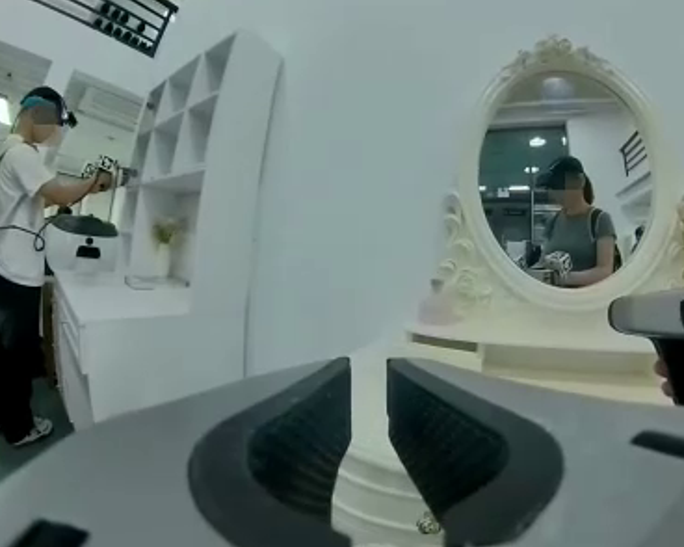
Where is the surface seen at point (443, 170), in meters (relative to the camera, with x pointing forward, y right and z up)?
(0.712, 0.282, 0.283)

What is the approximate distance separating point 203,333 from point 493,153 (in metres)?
1.074

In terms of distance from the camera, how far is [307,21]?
0.983m

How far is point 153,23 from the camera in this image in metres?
1.950

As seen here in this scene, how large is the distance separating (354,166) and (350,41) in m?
0.549

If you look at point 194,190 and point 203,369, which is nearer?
point 203,369

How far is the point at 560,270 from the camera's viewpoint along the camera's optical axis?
55.9cm

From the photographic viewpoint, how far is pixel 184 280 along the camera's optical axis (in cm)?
131.1

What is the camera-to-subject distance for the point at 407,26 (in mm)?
743

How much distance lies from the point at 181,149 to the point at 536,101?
1293 mm

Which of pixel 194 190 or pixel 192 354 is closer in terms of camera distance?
pixel 192 354

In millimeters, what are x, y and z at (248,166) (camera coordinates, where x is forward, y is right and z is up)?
(1017, -372, 406)

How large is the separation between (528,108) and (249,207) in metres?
1.002

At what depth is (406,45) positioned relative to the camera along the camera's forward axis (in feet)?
2.462

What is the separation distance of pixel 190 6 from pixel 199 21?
2.022 ft

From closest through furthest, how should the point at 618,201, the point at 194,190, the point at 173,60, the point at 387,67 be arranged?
the point at 618,201
the point at 387,67
the point at 194,190
the point at 173,60

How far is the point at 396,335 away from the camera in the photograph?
0.789m

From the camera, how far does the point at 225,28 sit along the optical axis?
53.37 inches

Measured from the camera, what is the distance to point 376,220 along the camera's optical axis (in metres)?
0.821

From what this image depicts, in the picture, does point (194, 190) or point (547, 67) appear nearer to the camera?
point (547, 67)

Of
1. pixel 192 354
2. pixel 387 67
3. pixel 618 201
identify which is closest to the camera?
pixel 618 201

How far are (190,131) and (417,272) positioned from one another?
1071 mm

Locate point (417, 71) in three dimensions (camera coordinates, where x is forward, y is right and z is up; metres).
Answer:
(0.737, 0.237, 0.645)
